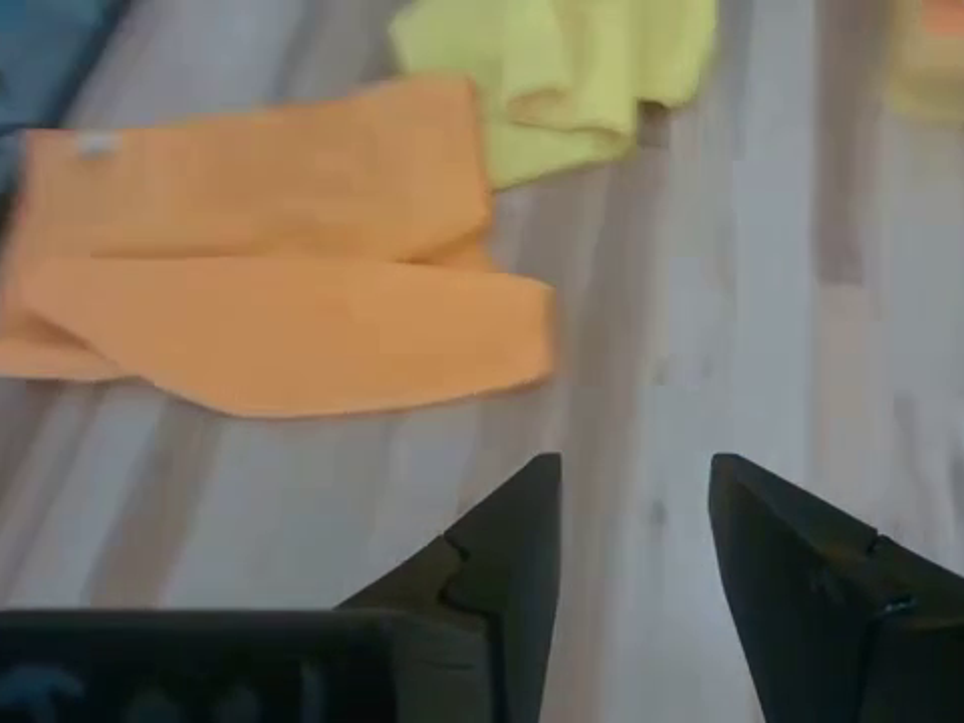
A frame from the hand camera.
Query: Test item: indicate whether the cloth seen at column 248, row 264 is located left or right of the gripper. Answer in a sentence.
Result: For the cloth seen at column 248, row 264, it's left.
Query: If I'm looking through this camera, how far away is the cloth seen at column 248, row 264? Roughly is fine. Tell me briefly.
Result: Maybe 370 mm.
